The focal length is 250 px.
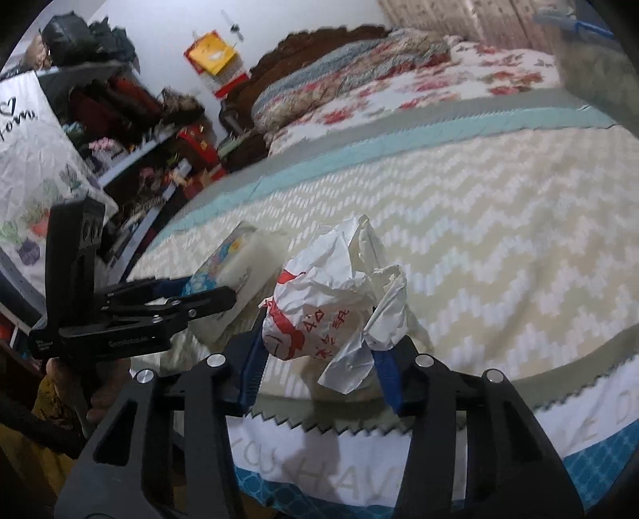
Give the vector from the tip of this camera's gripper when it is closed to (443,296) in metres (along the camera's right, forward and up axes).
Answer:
(0.077, 0.009, 0.012)

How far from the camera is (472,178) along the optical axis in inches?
7.60

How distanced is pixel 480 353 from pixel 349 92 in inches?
56.98

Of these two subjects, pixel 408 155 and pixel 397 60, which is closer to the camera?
pixel 408 155

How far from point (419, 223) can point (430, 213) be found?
14mm

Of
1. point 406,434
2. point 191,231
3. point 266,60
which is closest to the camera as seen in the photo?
point 406,434

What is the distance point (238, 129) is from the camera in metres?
1.955

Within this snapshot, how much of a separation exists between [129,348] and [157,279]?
0.107m

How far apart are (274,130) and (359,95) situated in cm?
52.2

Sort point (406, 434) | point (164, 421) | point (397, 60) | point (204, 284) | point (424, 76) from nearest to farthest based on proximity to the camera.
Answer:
point (164, 421) < point (406, 434) < point (204, 284) < point (424, 76) < point (397, 60)

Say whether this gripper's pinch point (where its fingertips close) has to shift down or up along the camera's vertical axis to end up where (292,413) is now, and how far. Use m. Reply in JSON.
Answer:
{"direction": "down", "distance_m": 0.061}

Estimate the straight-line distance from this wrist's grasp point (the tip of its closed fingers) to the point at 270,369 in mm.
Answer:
66

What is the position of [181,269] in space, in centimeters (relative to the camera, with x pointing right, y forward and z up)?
(-22.0, 34.7, -2.1)

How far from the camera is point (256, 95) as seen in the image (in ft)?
5.943

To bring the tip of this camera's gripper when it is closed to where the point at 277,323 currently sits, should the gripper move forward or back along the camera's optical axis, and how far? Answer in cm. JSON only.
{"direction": "back", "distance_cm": 3.5}

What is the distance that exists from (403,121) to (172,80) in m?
2.424

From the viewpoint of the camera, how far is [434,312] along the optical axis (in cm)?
13.5

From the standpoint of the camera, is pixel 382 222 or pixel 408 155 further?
pixel 408 155

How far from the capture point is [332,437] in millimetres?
109

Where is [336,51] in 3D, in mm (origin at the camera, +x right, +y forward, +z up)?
(146, 1569, 1764)

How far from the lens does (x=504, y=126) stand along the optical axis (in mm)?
229

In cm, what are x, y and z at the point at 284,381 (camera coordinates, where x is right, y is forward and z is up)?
(-2.4, 15.0, -8.4)

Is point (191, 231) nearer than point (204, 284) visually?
No

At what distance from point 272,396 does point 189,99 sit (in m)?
2.395

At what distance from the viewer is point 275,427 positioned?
126mm

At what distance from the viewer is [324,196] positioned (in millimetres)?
287

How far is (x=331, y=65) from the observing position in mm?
1519
